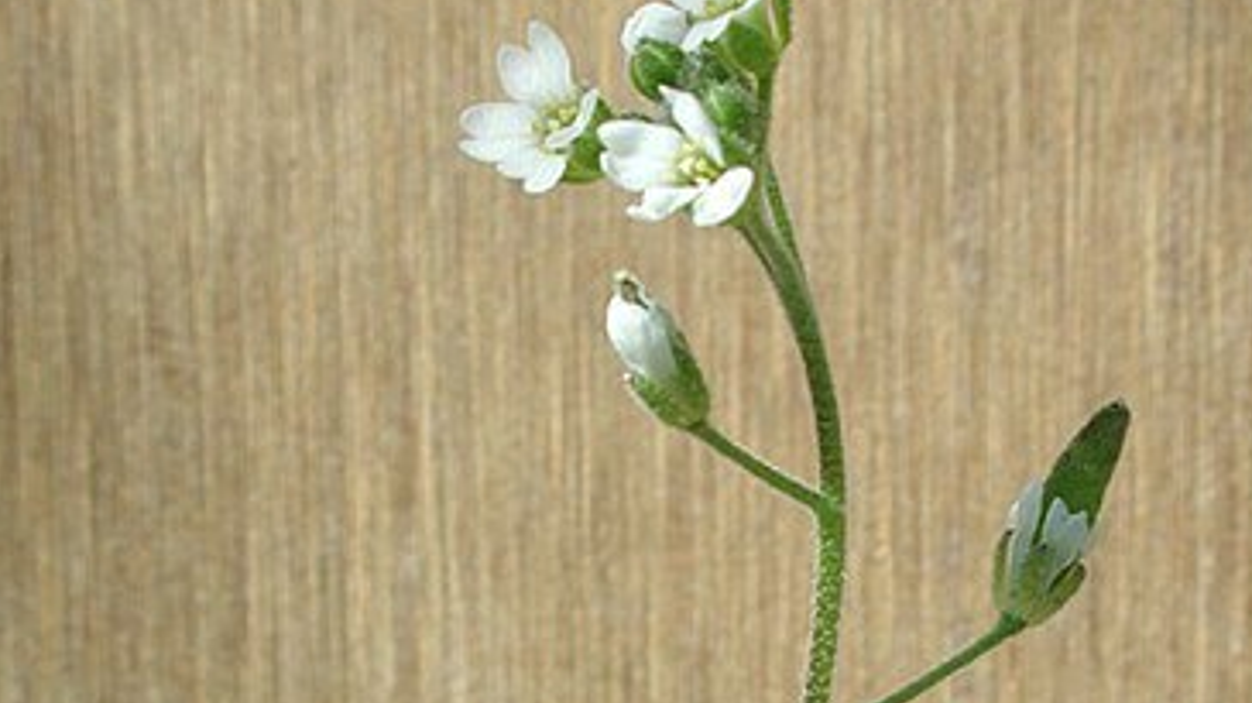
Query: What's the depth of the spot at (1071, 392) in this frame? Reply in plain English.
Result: Around 219 mm.
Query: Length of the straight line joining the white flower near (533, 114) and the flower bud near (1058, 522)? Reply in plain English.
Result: 32 mm
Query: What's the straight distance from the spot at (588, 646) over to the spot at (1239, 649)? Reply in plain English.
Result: That's roughly 39 mm.
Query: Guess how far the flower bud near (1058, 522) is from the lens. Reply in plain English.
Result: That's 173 mm.
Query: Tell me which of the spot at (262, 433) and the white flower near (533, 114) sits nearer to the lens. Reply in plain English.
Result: The white flower near (533, 114) sits closer.
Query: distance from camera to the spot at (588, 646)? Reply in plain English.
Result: The spot at (588, 646) sits about 227 mm away.
